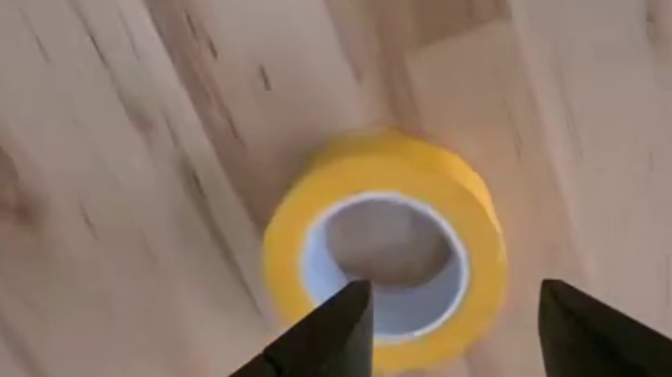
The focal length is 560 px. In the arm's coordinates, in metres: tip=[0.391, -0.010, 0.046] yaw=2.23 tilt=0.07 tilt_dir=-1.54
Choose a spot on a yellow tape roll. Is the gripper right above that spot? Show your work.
Yellow tape roll: pixel (379, 166)
Where the gripper would land: (458, 246)
Error right in the picture ≈ -0.019 m
Error up in the picture ≈ 0.021 m
Picture right, in the arm's axes = (cos(yaw), sin(yaw)) = (cos(2.23), sin(2.23)) = (-0.612, 0.790)
Picture up, in the arm's axes = (-sin(yaw), cos(yaw)) = (-0.790, -0.612)
Move = error right · picture right + error up · picture up = -0.019 · (-0.612, 0.790) + 0.021 · (-0.790, -0.612) = (-0.005, -0.028) m
Target = tip + move = (0.391, -0.010) + (-0.005, -0.028) = (0.386, -0.038) m
Length of the move = √((-0.005)² + (-0.028)²) = 0.028 m
Lined up (within 0.02 m)? 0.028 ≥ 0.02, so no
